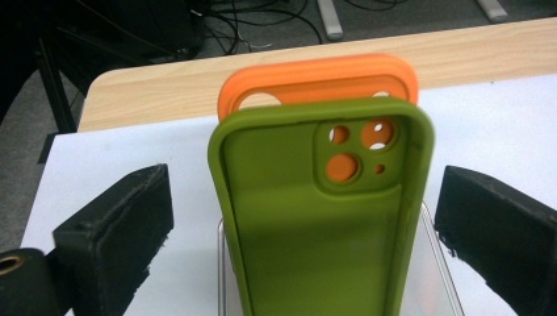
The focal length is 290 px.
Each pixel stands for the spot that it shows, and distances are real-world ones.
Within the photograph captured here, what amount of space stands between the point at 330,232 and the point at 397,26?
141.7 cm

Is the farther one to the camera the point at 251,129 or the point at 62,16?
the point at 62,16

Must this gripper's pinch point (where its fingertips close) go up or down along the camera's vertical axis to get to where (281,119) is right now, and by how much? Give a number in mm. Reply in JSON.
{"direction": "up", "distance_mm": 19}

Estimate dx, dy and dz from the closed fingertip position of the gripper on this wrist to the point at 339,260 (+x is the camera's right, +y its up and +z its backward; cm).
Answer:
(1.8, -4.0, -1.8)

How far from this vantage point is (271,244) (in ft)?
0.410

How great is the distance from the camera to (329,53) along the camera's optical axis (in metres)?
0.325

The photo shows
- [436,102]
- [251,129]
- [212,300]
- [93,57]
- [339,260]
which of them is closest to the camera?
[251,129]

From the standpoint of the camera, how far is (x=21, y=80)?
0.930 m

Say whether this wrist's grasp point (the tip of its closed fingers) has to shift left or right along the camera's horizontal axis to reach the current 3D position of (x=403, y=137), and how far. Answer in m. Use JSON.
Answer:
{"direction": "right", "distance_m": 0.035}

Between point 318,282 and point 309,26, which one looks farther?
point 309,26

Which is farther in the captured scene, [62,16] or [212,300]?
[62,16]

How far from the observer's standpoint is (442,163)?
224 millimetres

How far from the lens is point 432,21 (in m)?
1.288

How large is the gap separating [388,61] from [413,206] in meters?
0.057

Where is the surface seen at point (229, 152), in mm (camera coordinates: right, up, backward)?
(-17, 2, -103)

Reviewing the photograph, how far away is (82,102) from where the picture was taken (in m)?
1.103

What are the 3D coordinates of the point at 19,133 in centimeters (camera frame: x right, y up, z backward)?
(-102.2, 9.4, -111.8)

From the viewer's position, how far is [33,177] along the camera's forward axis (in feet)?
3.345

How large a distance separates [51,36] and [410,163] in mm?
1214

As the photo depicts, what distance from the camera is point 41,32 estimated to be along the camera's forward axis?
902 mm

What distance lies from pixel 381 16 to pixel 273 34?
51.3 cm

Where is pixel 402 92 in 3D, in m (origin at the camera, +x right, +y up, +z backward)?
(0.041, 0.021, -0.094)

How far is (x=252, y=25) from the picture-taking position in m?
1.350

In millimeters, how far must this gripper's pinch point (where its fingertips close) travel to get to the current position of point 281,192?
12

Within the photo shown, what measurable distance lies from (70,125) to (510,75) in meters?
1.201

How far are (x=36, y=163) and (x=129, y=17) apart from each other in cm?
64.6

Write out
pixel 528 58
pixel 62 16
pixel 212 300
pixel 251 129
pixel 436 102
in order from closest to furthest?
pixel 251 129 < pixel 212 300 < pixel 436 102 < pixel 528 58 < pixel 62 16
